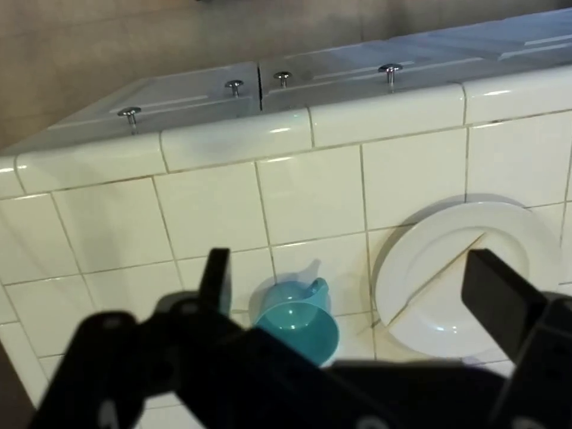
I'd like the distance from the camera to the stirrer at (435,279). Give it in centimetres. Roughly 52.6 centimeters from the viewpoint.
I'd like to know the distance between the surface at (431,85) and the surface at (322,186). Give it in centimetres. ~15.2 centimeters
I'd like the distance from the camera to the plate at (444,342). Give it in centimetres. The depth is 54.8 centimeters.
Please estimate how far the plate at (444,342) lies from the stirrer at (435,279). Give it in centimetres. roughly 8.6 centimeters
ok so the surface at (490,83) and the surface at (217,315), which one is further away from the camera in this shot The surface at (490,83) is the more distant one.
Find the distance between the surface at (12,261) and the camera. Give it in centimetres. It's about 49.0 centimeters away.
What's the distance to the surface at (431,85) from the camera position? Give it in centimetres. About 45.7 centimeters from the camera.
